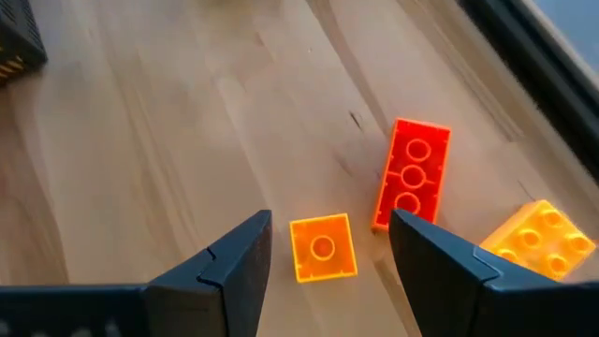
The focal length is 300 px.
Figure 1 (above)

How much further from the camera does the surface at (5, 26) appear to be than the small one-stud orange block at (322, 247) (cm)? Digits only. 3.1
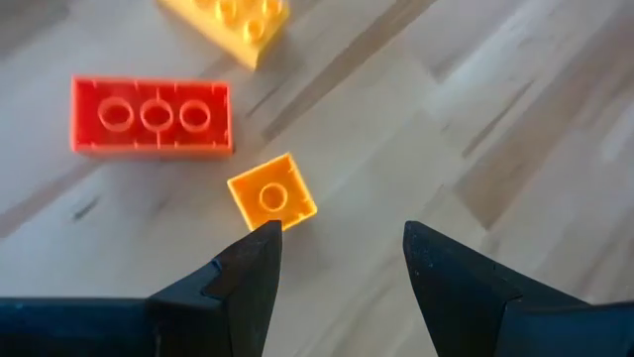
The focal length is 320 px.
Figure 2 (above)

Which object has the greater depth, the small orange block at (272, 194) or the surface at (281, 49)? surface at (281, 49)
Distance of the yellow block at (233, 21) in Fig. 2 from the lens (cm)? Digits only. 15.9
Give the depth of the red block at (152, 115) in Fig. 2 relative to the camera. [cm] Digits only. 14.4
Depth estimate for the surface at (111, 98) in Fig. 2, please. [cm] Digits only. 13.9
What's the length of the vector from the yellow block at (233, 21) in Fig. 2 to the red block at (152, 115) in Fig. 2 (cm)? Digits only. 6.2
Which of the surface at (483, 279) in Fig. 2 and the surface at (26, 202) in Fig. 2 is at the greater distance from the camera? surface at (26, 202) in Fig. 2
